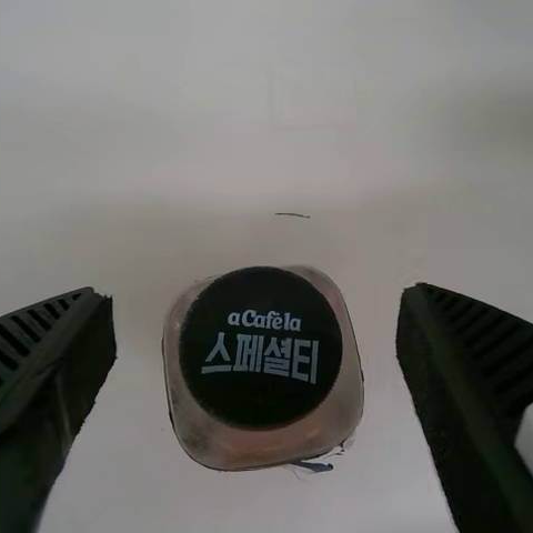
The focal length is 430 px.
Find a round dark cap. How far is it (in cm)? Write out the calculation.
Location: (261, 338)
Edges: (179, 348), (341, 348)
Size in the image = 341 − 179 = 162 px
Actual size ≈ 3.8 cm
Depth = focal length × actual size ÷ size in the image = 430 × 3.8 ÷ 162 = 10.1 cm
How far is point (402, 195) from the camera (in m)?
0.296
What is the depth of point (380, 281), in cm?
27.8
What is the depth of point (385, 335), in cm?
26.7
